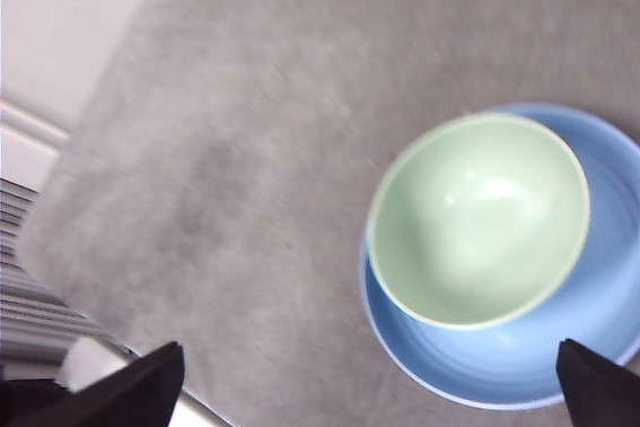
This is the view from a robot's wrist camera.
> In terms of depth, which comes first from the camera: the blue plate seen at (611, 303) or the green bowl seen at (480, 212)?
The blue plate
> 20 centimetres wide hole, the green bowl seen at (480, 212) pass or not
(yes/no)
Yes
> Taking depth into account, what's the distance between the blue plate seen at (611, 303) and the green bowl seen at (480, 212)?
10.4 centimetres
